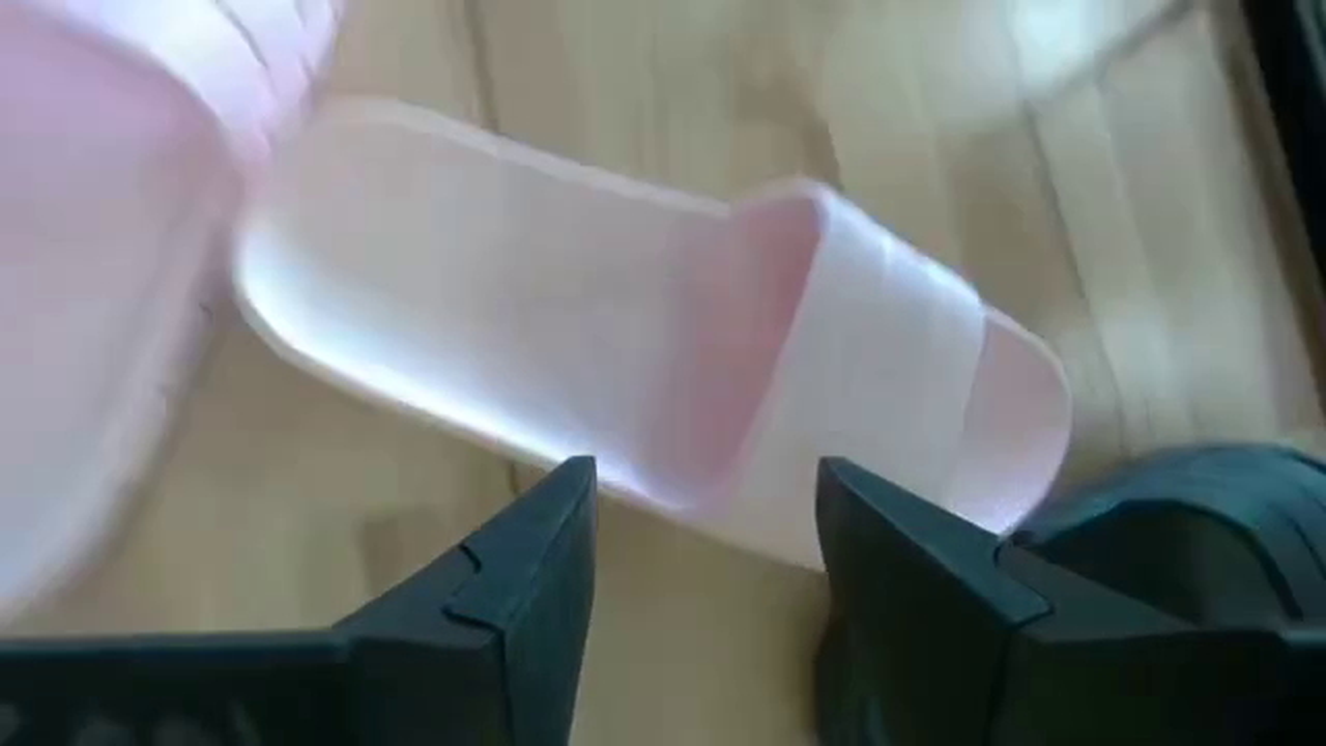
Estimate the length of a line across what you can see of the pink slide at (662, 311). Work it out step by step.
Actual size: about 9.6 cm
Opposite edges: (600, 469), (707, 199)
Apparent size = sqrt((707 - 600)^2 + (469 - 199)^2) = 290 px
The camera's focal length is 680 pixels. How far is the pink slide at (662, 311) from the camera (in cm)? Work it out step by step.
Distance = focal length * actual size / apparent size = 680 * 9.6 / 290 = 22.5 cm
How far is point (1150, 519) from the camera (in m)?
0.197
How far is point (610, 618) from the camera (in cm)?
20.1
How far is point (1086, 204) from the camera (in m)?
0.271
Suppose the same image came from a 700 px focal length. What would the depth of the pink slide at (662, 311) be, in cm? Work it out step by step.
Distance = focal length * actual size / apparent size = 700 * 9.6 / 290 = 23.2 cm
